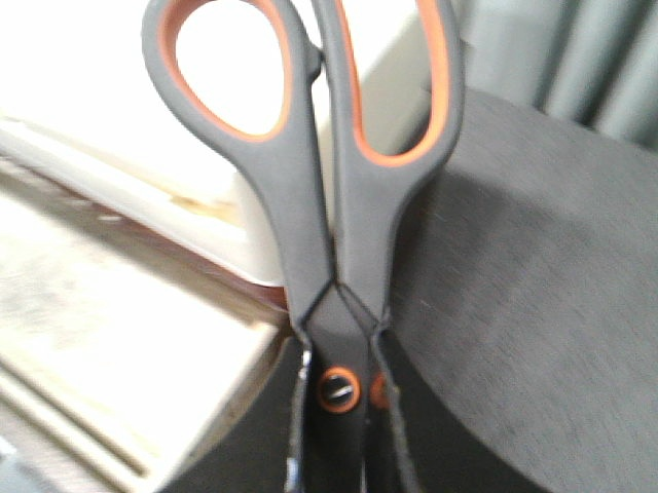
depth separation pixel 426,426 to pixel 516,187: 499 mm.
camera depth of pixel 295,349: 103 mm.
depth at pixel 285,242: 112 mm.
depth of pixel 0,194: 348 mm.
